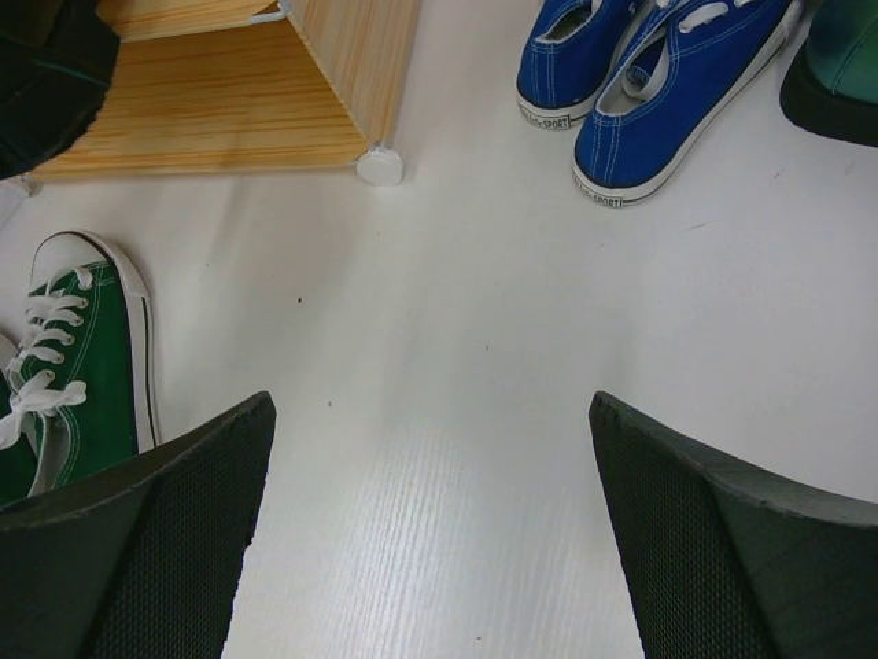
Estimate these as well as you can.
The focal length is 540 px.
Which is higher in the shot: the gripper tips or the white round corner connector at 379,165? In the shot, the white round corner connector at 379,165 appears higher than the gripper tips.
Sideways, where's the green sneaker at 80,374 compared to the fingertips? The left/right displacement of the green sneaker at 80,374 relative to the tool tip is 257 mm to the left.
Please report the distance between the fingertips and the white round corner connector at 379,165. Measured at the fingertips, my distance to the white round corner connector at 379,165 is 308 mm.
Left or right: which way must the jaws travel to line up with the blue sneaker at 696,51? The side of the gripper that the blue sneaker at 696,51 is on is the right.
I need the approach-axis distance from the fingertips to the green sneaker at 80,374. The green sneaker at 80,374 lies ahead of the gripper tips, along the gripper axis, by 148 mm.
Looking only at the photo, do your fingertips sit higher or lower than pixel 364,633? The fingertips are higher in the photo.
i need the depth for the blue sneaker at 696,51 The range from the camera to the blue sneaker at 696,51 is 341 mm.
